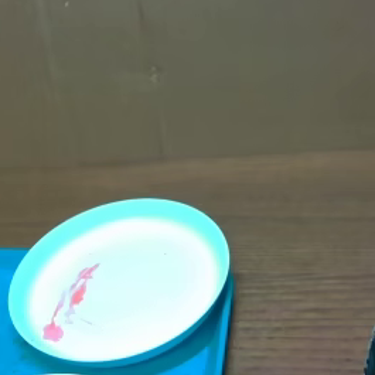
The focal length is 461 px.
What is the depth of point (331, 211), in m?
0.463
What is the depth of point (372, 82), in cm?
54.7
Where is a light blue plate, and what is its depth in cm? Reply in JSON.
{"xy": [136, 275], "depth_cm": 40.1}
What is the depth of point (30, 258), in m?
0.420
